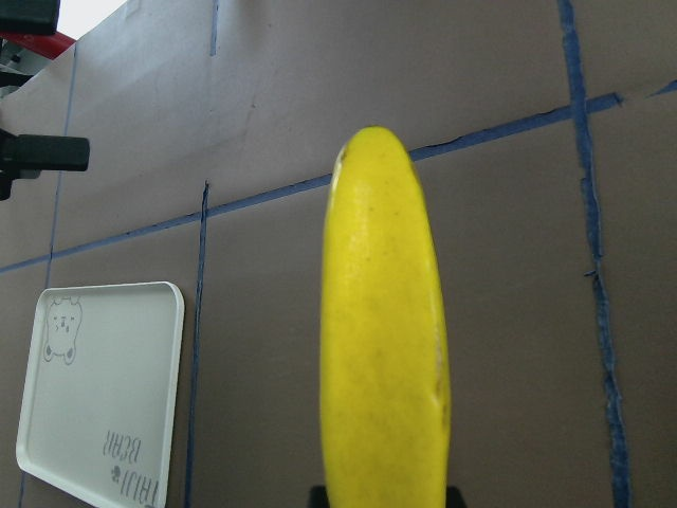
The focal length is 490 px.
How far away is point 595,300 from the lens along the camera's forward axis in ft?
0.996

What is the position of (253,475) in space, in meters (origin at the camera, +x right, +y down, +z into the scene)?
(-0.080, 0.206, 0.452)

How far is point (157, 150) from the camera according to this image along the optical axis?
0.652m

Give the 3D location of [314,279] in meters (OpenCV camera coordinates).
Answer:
(-0.023, 0.025, 0.446)

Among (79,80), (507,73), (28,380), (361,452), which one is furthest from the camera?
(79,80)

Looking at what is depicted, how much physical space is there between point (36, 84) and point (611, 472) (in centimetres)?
113.8

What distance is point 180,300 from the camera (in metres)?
0.552

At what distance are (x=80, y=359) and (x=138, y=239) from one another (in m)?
0.194

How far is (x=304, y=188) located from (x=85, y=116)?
539mm

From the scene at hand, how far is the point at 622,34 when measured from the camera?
319mm

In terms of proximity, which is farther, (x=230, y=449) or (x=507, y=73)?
(x=230, y=449)

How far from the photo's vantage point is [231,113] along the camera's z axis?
0.565 meters

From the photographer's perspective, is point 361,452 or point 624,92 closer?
point 361,452

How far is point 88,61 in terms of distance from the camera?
2.762 ft

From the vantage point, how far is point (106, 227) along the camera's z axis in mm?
704

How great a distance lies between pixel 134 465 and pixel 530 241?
49.8cm

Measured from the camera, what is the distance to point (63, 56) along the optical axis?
913 millimetres

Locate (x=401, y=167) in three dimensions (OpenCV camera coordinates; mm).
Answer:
(20, -27, 158)

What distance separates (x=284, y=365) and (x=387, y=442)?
0.342m

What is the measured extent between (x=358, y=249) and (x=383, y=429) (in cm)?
4.9

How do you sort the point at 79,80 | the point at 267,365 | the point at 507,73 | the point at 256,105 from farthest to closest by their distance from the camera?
1. the point at 79,80
2. the point at 256,105
3. the point at 267,365
4. the point at 507,73

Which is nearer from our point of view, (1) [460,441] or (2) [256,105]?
(1) [460,441]

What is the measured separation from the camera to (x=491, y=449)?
32.7 cm
